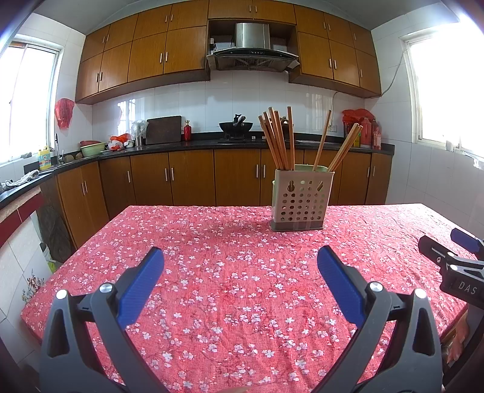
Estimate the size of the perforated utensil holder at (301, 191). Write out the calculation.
True size ≈ 15.9 cm
Opposite edges: (300, 230), (304, 164)
Size in the image = √((304 - 300)² + (230 - 164)²) = 66 px
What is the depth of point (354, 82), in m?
1.501
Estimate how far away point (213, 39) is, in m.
1.521
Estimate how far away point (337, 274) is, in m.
0.082
